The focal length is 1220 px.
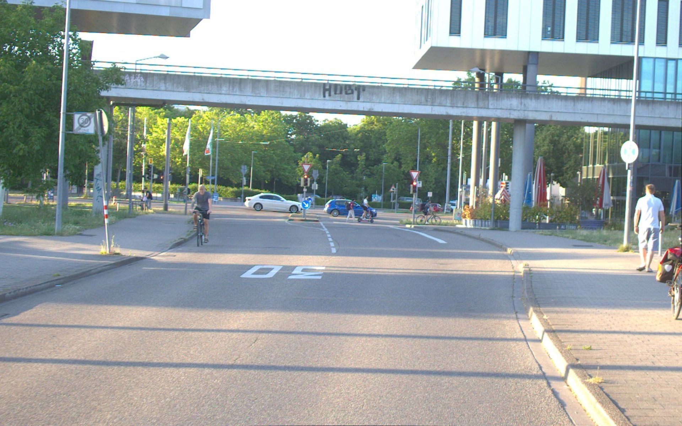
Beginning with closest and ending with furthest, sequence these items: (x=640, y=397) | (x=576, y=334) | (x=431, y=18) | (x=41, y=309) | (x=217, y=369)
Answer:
(x=640, y=397) → (x=217, y=369) → (x=576, y=334) → (x=41, y=309) → (x=431, y=18)

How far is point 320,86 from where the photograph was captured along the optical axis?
59216mm

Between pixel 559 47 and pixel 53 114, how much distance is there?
37267mm

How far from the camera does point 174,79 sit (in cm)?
5908

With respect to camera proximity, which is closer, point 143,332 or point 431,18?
point 143,332

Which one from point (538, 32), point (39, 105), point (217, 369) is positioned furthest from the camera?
point (538, 32)

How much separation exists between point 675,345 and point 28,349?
658 centimetres

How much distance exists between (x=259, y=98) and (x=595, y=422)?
51288 millimetres

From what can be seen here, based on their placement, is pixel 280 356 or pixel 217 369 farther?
pixel 280 356

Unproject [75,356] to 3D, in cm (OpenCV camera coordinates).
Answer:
(-251, 141, 1163)

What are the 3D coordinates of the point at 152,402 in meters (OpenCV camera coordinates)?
(-1.40, 1.45, 9.14)

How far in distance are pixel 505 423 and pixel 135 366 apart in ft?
12.8

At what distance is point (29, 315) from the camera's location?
15429 millimetres

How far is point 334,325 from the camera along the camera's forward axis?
48.6 feet

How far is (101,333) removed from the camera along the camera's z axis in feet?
44.9

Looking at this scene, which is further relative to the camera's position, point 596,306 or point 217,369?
point 596,306

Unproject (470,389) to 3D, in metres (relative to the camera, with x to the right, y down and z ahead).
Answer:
(1.08, 1.48, 10.02)

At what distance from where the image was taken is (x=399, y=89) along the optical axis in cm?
5930

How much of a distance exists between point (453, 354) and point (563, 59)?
63379 mm

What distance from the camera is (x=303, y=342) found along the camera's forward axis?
1314 cm

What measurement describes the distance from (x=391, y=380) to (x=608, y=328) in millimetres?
4515

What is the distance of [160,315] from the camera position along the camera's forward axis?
618 inches

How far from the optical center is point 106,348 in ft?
40.3
